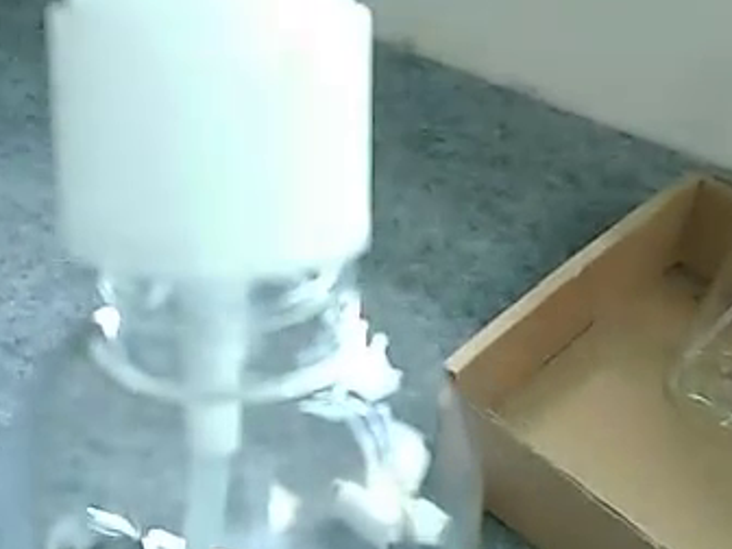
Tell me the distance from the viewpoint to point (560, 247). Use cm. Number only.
40.2
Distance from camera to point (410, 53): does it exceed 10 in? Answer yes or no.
yes
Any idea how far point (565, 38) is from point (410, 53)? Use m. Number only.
0.080
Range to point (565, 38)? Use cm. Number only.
46.2
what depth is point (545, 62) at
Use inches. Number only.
18.6
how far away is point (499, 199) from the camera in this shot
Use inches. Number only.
16.6
